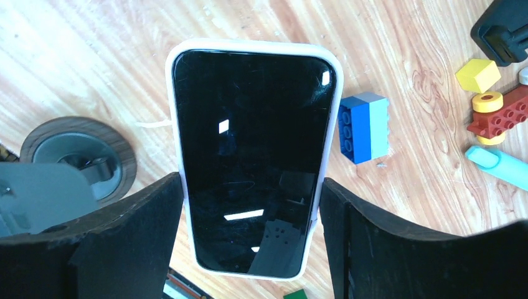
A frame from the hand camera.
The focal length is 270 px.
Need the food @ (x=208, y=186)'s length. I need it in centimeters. not found
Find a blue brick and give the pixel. (x=363, y=128)
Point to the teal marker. (x=498, y=167)
